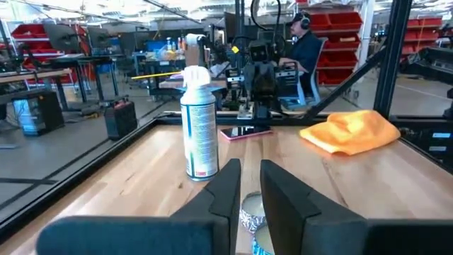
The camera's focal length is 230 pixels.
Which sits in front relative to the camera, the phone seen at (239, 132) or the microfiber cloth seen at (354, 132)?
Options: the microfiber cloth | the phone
the microfiber cloth
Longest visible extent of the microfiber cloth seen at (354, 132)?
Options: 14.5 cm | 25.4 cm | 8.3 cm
25.4 cm
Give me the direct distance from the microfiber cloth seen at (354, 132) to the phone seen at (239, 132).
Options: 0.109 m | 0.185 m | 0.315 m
0.315 m
